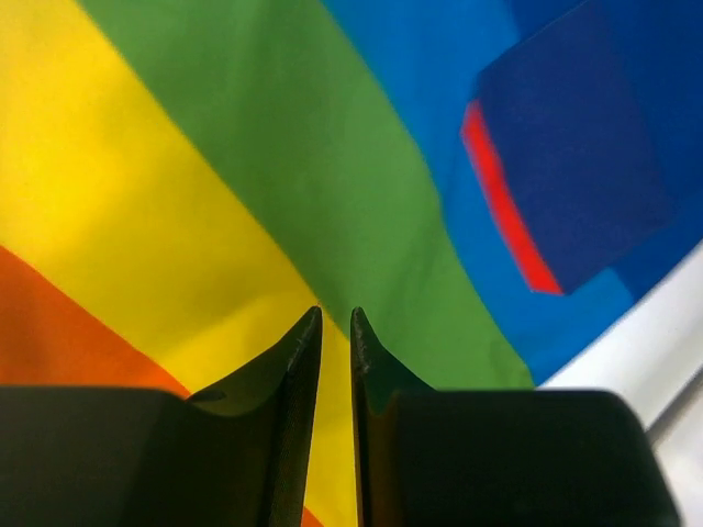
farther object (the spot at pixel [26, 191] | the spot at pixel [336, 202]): The spot at pixel [336, 202].
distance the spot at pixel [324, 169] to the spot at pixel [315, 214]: 0.7 in.
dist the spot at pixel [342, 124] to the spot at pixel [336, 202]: 1.2 in.
